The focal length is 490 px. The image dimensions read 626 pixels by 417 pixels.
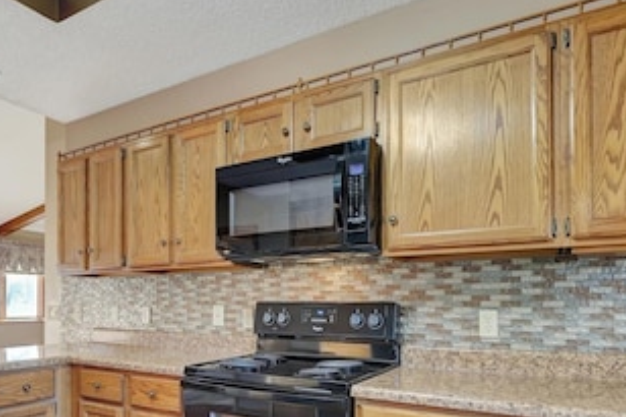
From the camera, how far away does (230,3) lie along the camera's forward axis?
2.33m

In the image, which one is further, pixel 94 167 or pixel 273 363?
pixel 94 167

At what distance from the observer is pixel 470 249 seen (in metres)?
1.86

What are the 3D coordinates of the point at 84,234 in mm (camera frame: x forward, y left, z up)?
(3027, 1474, -180)

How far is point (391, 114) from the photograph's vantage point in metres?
2.09

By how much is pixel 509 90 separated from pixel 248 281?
151cm

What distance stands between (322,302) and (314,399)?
720 millimetres

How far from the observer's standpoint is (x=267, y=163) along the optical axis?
2.24 meters

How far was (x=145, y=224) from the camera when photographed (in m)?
2.71

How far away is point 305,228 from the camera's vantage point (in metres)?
2.12

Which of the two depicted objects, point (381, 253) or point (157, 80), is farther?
point (157, 80)

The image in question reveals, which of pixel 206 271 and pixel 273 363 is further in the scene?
pixel 206 271

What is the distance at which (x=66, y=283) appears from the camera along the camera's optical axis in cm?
340

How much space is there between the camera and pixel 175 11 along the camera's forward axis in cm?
235

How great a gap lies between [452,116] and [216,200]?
1.10 m

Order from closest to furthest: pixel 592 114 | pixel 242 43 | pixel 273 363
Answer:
pixel 592 114
pixel 273 363
pixel 242 43

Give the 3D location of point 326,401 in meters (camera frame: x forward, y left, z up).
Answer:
(1.68, -0.04, -0.69)

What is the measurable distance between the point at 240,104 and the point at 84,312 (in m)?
1.90

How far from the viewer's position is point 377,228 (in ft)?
6.67

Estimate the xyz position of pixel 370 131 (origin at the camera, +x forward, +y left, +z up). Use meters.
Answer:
(2.14, -0.22, 0.30)

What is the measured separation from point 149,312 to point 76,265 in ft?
1.90

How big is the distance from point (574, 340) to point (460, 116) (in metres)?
0.93

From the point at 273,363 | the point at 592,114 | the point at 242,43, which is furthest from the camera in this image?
the point at 242,43
